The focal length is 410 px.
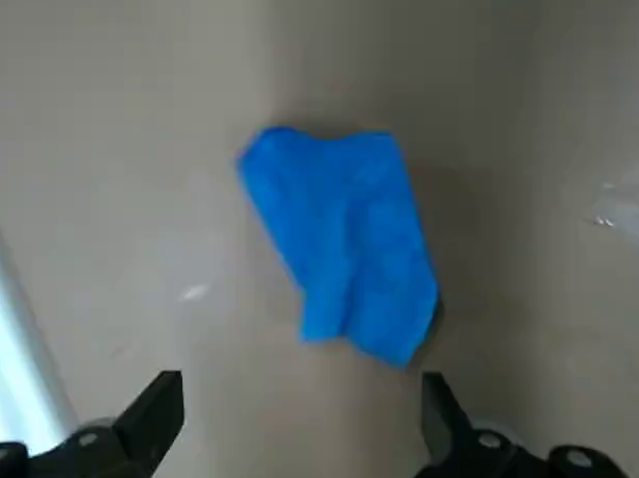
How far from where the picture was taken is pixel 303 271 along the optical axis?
28.8 cm

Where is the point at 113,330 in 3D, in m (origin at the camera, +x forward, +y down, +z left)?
(0.298, 0.068, 0.152)

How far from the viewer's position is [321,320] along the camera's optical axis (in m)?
0.299

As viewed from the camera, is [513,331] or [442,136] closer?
[442,136]

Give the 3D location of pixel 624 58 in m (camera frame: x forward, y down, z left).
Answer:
(0.265, -0.119, -0.202)

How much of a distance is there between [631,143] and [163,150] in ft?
1.052

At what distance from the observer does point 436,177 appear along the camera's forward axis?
27.8 centimetres

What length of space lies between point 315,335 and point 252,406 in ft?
0.258

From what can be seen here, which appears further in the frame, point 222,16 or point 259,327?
point 259,327

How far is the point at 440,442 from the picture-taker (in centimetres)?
11.0

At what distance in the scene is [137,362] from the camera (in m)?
0.304

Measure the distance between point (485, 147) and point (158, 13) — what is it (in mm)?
226

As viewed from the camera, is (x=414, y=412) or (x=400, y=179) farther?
(x=414, y=412)

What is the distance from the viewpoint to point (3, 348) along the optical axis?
0.298 m

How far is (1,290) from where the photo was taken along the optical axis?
0.288m

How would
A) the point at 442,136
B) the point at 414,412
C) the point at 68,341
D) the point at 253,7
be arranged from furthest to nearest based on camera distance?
the point at 414,412 > the point at 68,341 > the point at 442,136 > the point at 253,7

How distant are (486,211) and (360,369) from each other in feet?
0.494

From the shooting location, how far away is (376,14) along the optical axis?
9.99 inches

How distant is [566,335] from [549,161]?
0.138m

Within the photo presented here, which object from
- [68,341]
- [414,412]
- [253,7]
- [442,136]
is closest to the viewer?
[253,7]

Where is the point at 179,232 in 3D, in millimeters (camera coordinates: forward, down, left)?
(282, -4, 97)

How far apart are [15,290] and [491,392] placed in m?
0.368

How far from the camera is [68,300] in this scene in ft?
0.956
